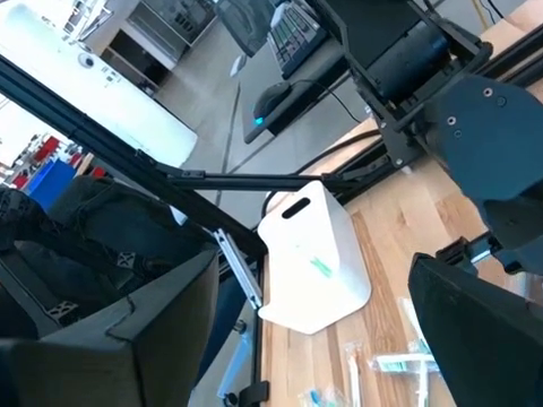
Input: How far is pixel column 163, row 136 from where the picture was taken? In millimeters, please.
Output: 3960 mm from the camera.
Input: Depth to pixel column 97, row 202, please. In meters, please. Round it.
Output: 1.42 m, roughly.
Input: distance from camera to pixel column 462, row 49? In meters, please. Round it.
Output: It's about 0.26 m away.
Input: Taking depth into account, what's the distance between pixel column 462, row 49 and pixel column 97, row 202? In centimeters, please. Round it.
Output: That's roughly 142 cm.
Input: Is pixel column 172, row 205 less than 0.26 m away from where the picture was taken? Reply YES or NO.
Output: NO
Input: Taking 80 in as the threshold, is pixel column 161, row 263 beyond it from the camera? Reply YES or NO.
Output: NO
